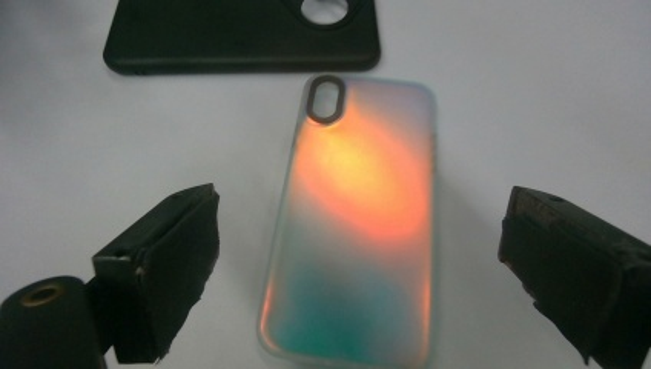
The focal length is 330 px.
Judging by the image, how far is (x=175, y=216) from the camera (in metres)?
0.073

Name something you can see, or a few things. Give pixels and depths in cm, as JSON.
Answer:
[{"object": "black case", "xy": [238, 36], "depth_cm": 19.8}]

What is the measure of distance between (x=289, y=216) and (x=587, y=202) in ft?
0.504

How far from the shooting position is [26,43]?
0.208 m

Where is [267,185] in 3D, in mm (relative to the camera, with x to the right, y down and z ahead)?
(-29, 1, 173)

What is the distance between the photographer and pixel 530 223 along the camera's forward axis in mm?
78

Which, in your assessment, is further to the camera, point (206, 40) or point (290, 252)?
point (206, 40)

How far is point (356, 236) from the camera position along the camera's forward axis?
163mm

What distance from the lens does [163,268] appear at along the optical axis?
0.217 ft

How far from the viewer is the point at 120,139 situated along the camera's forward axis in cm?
18.2

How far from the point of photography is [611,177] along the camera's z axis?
17.7 cm

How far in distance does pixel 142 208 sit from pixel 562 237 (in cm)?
17.2

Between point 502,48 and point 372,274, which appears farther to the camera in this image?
point 502,48

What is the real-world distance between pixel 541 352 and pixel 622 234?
107mm

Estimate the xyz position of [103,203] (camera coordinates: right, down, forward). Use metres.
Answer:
(-0.112, 0.010, 0.168)

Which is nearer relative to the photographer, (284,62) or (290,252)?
(290,252)

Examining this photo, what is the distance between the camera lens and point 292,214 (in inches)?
6.57

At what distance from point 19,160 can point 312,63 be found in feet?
0.548
